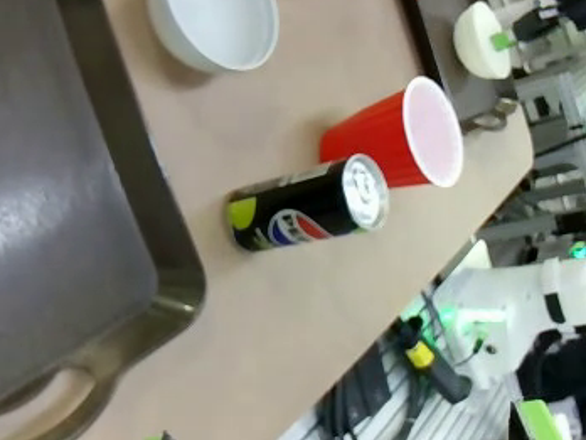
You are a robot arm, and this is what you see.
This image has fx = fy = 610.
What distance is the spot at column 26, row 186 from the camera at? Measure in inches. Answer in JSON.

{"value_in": 14}

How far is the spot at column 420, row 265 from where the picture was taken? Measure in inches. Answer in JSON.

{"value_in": 30}

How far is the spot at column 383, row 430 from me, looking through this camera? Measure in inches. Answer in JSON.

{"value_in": 36}

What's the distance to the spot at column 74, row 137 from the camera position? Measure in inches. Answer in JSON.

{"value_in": 15}

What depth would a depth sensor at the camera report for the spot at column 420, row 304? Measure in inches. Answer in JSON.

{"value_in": 40}

